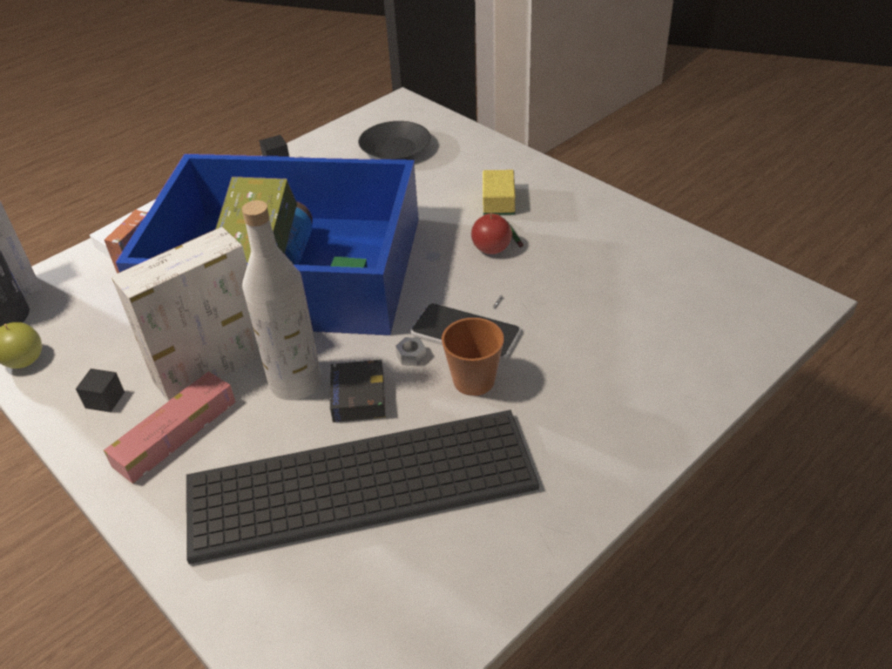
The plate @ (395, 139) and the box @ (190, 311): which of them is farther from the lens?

plate

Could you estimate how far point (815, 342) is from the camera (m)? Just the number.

1.25

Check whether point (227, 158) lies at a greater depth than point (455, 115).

No.

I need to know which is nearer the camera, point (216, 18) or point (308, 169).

point (308, 169)

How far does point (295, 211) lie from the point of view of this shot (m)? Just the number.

1.42

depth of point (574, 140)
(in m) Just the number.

2.98

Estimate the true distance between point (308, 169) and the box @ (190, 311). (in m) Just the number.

0.41

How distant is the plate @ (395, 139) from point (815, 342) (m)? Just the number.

0.88

